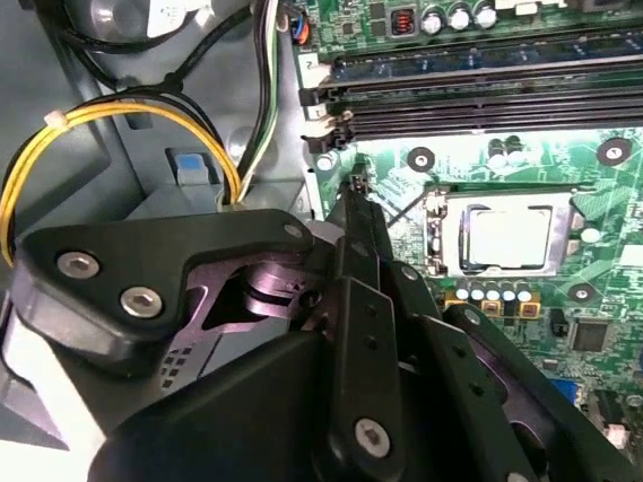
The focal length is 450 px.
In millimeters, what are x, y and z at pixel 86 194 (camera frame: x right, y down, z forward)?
(-116, -23, 220)

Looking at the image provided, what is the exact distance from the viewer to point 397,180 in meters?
0.20

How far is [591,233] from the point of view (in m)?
0.19

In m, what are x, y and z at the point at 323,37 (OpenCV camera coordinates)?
(0.001, -0.080, 0.176)

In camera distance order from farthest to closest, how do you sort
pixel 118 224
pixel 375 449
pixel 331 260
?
pixel 331 260, pixel 118 224, pixel 375 449

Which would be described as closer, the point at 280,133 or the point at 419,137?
the point at 419,137

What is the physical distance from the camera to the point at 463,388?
8.2 cm

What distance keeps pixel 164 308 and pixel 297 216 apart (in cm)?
14.7

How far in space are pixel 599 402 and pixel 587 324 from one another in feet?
0.18

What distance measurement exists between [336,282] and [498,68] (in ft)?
0.30

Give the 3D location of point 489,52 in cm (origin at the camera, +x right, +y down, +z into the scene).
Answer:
(5.6, -6.3, 14.9)

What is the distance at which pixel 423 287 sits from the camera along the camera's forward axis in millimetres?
126

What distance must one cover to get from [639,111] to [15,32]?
0.794ft

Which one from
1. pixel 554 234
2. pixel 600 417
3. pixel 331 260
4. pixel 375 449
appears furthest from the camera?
pixel 600 417

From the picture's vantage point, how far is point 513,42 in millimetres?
153

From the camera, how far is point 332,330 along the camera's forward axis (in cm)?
8.7

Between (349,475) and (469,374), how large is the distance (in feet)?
0.13

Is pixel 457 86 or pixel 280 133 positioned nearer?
pixel 457 86

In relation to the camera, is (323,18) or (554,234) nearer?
(323,18)

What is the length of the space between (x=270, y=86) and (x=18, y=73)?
10.2cm

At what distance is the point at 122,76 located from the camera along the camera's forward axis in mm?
218

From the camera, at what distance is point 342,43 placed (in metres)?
0.18

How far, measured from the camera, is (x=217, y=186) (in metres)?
0.24
